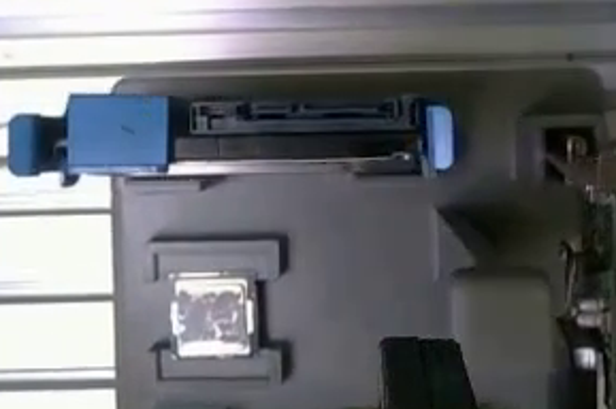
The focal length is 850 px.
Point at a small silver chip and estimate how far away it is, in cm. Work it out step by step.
Pixel: (212, 307)
Edge pixels: (171, 316), (254, 316)
Size in the image = 254 − 171 = 83 px
Actual size ≈ 3.5 cm
Distance from the camera = focal length × actual size / size in the image = 850 × 3.5 / 83 = 35.8 cm
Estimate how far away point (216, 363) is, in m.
0.36
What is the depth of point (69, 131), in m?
0.22
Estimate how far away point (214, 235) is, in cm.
36.5
